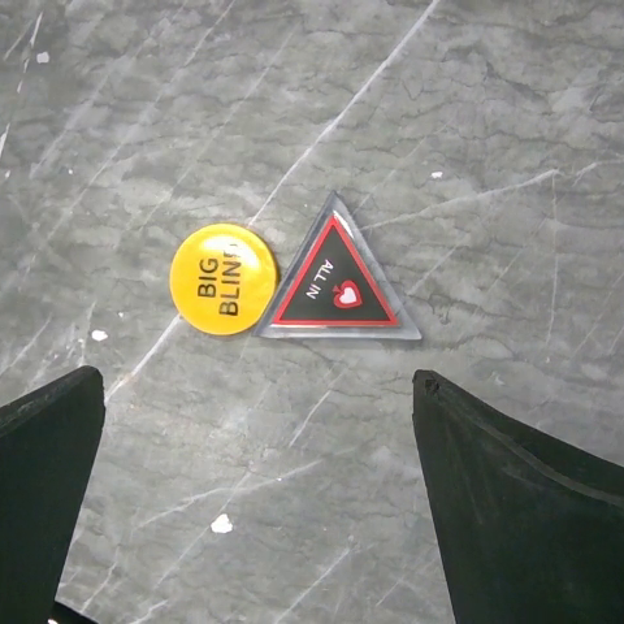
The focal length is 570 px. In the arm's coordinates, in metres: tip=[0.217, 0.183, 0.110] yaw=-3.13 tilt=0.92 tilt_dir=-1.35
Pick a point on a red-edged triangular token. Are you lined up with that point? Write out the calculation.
Red-edged triangular token: at (337, 302)
Going straight down, the gripper lands at: (325, 357)
Offset right in the picture ≈ 0.007 m
Offset up in the picture ≈ 0.024 m
Picture right, in the arm's axes = (cos(yaw), sin(yaw)) = (cos(-3.13), sin(-3.13)) = (-1.000, -0.012)
Picture up, in the arm's axes = (-sin(yaw), cos(yaw)) = (0.012, -1.000)
Move = offset right · picture right + offset up · picture up = 0.007 · (-1.000, -0.012) + 0.024 · (0.012, -1.000) = (-0.007, -0.024) m
New position = tip + move = (0.217, 0.183) + (-0.007, -0.024) = (0.210, 0.159) m
Distance to move = √((-0.007)² + (-0.024)²) = 0.025 m
Lined up (within 0.02 m)? 0.025 ≥ 0.02, so no
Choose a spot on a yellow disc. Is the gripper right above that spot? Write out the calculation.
Yellow disc: at (222, 265)
Going straight down, the gripper lands at: (325, 357)
Offset right in the picture ≈ -0.045 m
Offset up in the picture ≈ 0.041 m
Picture right, in the arm's axes = (cos(yaw), sin(yaw)) = (cos(-3.13), sin(-3.13)) = (-1.000, -0.012)
Picture up, in the arm's axes = (-sin(yaw), cos(yaw)) = (0.012, -1.000)
Move = offset right · picture right + offset up · picture up = -0.045 · (-1.000, -0.012) + 0.041 · (0.012, -1.000) = (0.045, -0.040) m
New position = tip + move = (0.217, 0.183) + (0.045, -0.040) = (0.262, 0.143) m
Distance to move = √(0.045² + (-0.040)²) = 0.060 m
Lined up (within 0.02 m)? 0.060 ≥ 0.02, so no
